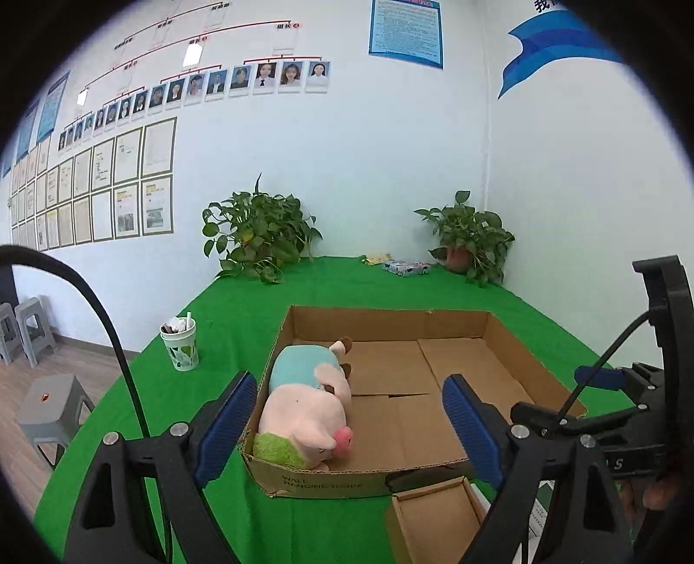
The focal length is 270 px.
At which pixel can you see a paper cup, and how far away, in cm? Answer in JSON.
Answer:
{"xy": [180, 342], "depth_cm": 38.6}

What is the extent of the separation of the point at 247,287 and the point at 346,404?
63.7 cm

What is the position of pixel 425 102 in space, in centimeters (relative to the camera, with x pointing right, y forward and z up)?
(37.5, 100.7, 97.7)

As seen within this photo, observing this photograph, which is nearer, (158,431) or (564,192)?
(158,431)

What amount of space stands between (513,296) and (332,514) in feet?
3.358

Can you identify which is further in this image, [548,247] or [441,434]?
[548,247]

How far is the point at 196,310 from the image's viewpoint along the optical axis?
0.638 metres

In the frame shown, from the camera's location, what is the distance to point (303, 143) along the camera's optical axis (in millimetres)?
1069

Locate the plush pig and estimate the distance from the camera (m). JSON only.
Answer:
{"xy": [303, 403], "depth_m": 0.255}

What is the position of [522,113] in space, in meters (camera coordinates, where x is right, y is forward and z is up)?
(0.755, 0.764, 0.819)

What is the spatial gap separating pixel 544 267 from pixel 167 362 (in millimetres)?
1174

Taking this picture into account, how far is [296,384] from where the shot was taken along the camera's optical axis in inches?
11.09

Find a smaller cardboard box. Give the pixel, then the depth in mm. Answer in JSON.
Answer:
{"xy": [433, 516], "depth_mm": 173}

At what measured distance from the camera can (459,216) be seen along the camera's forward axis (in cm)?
107.9

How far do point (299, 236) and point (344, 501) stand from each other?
1.001 m

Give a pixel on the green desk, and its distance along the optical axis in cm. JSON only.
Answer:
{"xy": [217, 499], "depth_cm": 20.6}

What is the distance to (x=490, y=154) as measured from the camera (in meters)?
1.076

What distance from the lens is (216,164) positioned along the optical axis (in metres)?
1.061

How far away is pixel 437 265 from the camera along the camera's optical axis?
1.268m

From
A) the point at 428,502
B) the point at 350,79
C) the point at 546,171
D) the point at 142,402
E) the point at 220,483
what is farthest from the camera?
the point at 350,79

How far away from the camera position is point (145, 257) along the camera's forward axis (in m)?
1.176
